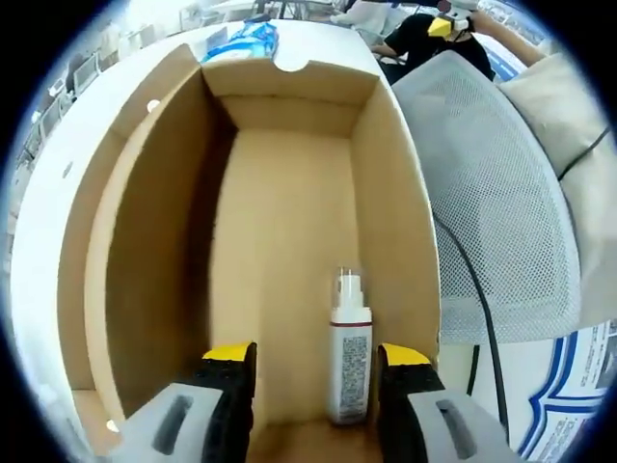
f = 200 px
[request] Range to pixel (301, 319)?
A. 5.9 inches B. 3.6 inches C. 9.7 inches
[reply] A. 5.9 inches
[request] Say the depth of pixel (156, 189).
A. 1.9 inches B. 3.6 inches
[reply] B. 3.6 inches
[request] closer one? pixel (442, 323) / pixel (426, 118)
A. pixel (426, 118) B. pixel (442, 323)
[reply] B. pixel (442, 323)
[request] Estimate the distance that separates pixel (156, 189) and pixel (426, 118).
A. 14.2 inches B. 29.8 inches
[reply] A. 14.2 inches
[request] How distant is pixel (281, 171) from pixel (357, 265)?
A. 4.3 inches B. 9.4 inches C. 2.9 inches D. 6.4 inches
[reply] A. 4.3 inches
